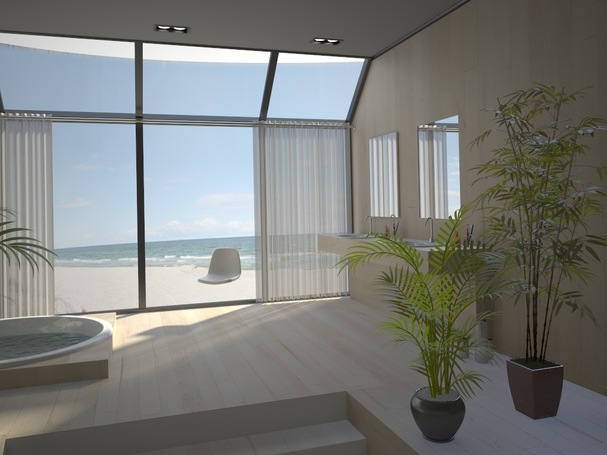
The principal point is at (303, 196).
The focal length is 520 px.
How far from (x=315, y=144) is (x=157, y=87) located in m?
10.8

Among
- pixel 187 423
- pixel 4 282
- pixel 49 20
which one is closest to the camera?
pixel 187 423

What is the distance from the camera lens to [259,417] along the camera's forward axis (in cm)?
301

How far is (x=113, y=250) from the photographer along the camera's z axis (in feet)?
49.9

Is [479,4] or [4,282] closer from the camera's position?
[479,4]

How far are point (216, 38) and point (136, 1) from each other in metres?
1.06

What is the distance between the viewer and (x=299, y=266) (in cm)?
615

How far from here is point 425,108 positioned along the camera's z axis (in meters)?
4.82

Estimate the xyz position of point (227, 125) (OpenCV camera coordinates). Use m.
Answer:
(-0.86, -0.81, 5.99)

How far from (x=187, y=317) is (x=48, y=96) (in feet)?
38.0

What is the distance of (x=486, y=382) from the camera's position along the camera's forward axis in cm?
328

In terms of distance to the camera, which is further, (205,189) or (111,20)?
(205,189)

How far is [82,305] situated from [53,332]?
36.0 feet

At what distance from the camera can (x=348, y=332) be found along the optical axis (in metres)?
4.62

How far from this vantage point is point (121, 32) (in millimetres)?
4851

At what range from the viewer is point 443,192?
457 centimetres

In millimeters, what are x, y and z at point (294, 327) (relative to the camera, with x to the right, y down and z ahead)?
(-79, 1212, 4842)

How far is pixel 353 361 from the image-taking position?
3774 mm

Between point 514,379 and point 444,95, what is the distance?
2517mm

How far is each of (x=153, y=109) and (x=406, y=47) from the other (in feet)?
39.2

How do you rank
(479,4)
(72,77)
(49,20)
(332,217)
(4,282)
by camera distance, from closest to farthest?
(479,4), (49,20), (4,282), (332,217), (72,77)

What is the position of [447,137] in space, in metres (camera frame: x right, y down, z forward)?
(1.23, -0.50, 4.50)
